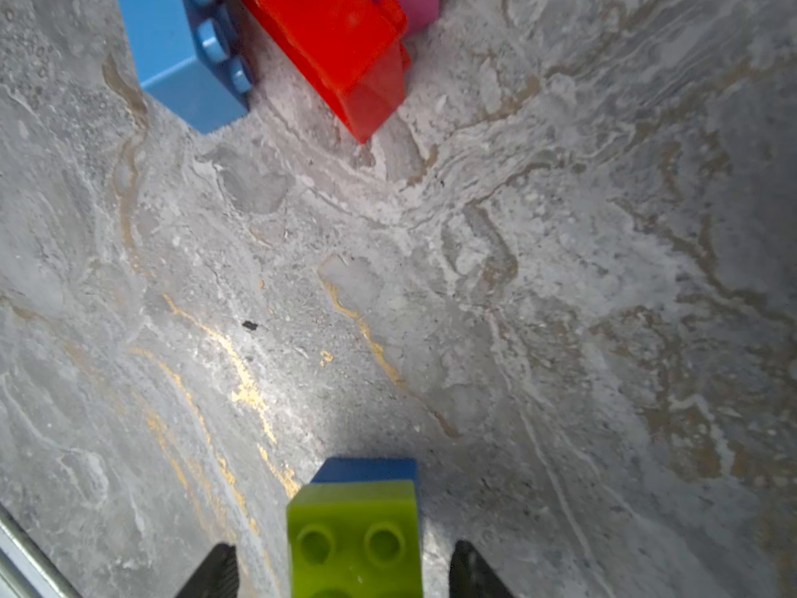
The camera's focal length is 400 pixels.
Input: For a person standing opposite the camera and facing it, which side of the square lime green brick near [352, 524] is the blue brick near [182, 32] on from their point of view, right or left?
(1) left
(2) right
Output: 2
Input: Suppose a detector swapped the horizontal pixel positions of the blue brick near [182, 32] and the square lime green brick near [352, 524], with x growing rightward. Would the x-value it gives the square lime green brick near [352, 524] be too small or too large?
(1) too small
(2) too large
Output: 1
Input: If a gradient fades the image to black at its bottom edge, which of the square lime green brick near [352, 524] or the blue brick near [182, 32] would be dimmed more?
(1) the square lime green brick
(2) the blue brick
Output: 1
